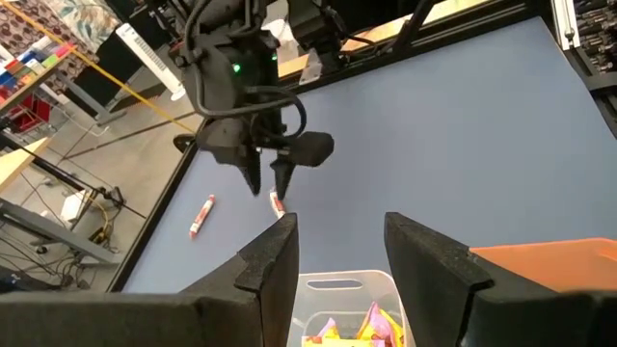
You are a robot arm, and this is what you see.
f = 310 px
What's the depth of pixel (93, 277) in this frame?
2236 millimetres.
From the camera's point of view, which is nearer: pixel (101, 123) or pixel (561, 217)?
Pixel (561, 217).
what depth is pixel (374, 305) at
306 millimetres.
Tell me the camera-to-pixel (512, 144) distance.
376 millimetres.
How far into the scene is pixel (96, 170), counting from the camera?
3560 millimetres.
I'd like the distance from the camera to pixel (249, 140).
344 millimetres.
